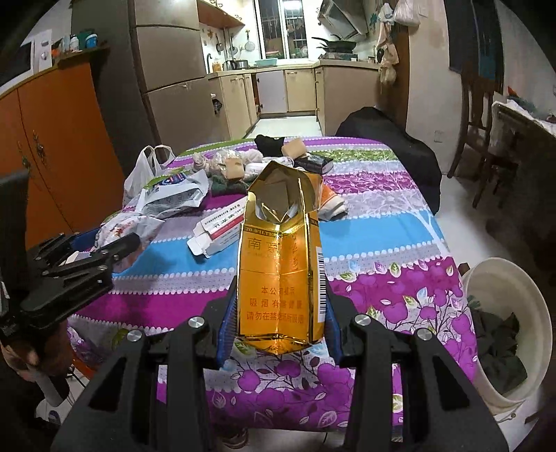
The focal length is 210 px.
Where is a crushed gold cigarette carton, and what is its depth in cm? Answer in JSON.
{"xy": [278, 271], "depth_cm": 11.3}
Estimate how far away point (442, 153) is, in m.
1.239
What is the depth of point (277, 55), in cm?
260.1
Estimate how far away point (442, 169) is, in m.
1.324
